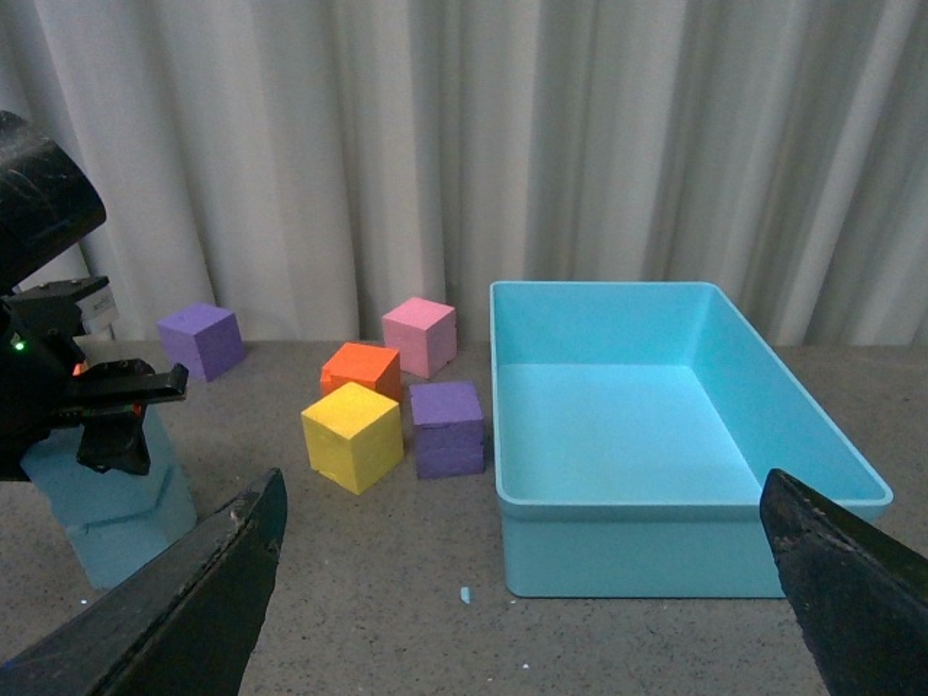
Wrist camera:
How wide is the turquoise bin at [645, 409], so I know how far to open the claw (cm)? 27.9 cm
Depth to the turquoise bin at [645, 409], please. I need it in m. 0.585 m
